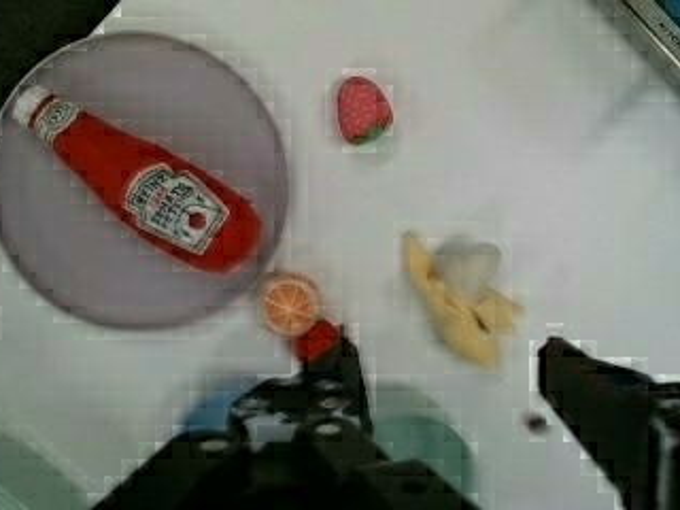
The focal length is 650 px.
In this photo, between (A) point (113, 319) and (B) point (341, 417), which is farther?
(A) point (113, 319)

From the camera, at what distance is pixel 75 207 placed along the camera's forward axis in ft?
1.800

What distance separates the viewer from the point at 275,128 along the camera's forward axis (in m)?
0.561

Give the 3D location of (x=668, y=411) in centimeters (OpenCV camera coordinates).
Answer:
(6.1, 2.9, 12.4)

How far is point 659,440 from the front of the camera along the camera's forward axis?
12.3 centimetres

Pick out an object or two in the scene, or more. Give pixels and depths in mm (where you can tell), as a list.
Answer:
- orange slice (292, 304): 542 mm
- small red strawberry (317, 341)
- grey plate (58, 287): 549 mm
- banana (457, 302)
- red ketchup bottle (147, 200)

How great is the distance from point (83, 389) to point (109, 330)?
0.054 metres

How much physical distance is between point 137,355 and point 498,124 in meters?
0.369

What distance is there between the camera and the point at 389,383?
0.561 metres

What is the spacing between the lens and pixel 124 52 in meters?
0.549

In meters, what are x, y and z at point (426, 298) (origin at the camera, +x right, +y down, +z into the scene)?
(0.074, 0.038, 0.567)

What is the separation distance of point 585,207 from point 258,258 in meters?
0.286

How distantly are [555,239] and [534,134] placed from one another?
0.092m

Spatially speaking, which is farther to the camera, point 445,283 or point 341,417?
point 445,283

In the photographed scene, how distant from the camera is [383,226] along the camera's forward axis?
0.567 meters

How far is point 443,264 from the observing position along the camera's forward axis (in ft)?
1.862

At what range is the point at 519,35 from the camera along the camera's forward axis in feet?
1.882
